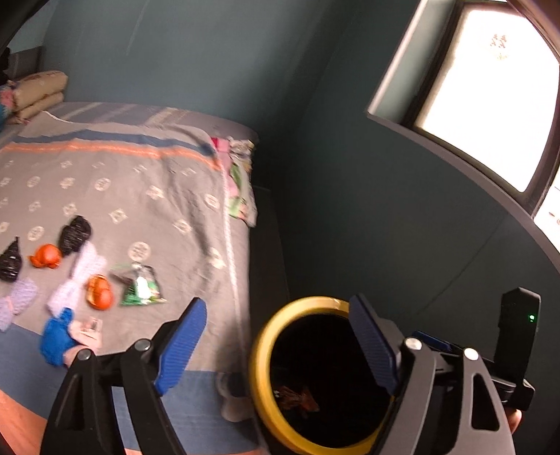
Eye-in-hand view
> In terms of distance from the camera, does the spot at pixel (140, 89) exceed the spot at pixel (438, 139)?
yes
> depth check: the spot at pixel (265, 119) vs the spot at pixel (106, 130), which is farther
the spot at pixel (265, 119)
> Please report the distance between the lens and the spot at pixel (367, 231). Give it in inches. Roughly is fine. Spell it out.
twenty-six inches
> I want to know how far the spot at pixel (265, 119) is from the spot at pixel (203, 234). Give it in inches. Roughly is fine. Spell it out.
fifty-two inches
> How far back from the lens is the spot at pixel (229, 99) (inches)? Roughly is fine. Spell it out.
fifty-four inches
